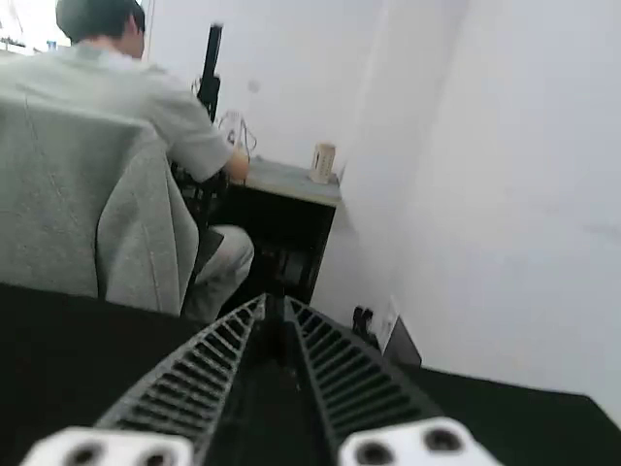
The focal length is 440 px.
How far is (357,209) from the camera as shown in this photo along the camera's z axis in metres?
2.287

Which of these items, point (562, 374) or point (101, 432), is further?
point (562, 374)

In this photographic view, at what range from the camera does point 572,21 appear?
103.1 cm

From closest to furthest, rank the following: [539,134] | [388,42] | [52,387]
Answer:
[52,387] → [539,134] → [388,42]

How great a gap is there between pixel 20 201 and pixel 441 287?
1197 mm

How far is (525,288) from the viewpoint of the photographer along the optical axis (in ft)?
3.312

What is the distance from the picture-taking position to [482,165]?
4.345 ft

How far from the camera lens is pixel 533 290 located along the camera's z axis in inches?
38.66

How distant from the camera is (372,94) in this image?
2398mm

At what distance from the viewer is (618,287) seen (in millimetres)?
746

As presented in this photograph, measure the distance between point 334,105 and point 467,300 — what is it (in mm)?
1587

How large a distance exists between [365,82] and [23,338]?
2328 mm

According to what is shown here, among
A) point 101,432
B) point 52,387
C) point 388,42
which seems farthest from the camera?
point 388,42

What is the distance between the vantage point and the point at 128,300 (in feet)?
2.509

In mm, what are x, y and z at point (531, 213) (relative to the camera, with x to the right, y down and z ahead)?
(533, -32, 1042)

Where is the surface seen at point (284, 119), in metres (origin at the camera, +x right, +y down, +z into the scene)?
(-0.115, -0.618, 2.545)

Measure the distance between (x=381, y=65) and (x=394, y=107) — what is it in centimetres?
37.2

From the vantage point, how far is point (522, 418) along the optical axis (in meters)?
0.525

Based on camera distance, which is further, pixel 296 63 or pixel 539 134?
pixel 296 63

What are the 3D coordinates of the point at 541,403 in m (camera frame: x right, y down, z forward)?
(0.302, 0.225, 0.563)

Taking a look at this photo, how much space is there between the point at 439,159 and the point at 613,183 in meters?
0.867

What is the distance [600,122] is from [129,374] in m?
0.941

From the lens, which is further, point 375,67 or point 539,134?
point 375,67
